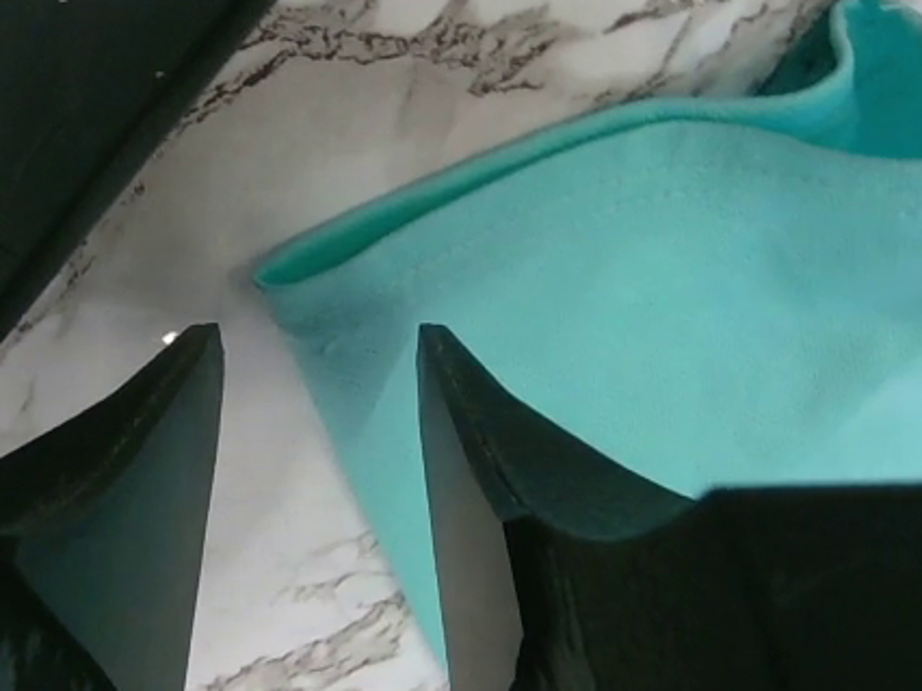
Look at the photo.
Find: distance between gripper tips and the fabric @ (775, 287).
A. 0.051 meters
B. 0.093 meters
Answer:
B
